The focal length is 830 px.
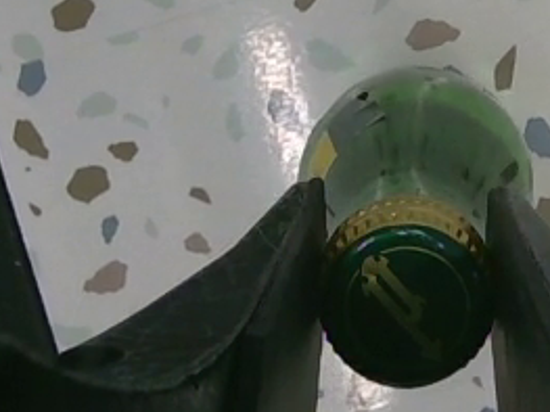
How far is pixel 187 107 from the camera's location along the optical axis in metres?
0.34

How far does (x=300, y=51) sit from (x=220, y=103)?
3.9 centimetres

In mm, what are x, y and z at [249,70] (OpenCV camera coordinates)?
(-10, -55, 335)

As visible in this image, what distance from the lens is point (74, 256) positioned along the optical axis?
36.8cm

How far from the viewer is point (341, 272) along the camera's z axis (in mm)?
102

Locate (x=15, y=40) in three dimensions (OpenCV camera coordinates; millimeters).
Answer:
(-106, -69, 356)

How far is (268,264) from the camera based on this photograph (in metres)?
0.10

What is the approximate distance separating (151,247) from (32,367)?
0.33 metres

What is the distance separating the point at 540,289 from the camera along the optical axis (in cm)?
9.1

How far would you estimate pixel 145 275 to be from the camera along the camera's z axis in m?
0.36

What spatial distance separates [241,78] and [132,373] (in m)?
0.31

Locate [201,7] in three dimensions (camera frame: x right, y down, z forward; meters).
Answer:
(-0.029, -0.080, 0.335)

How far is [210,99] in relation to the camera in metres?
0.34

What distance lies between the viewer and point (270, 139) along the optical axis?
1.111ft

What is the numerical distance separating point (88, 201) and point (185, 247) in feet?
0.15

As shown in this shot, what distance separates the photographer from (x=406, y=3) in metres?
0.32
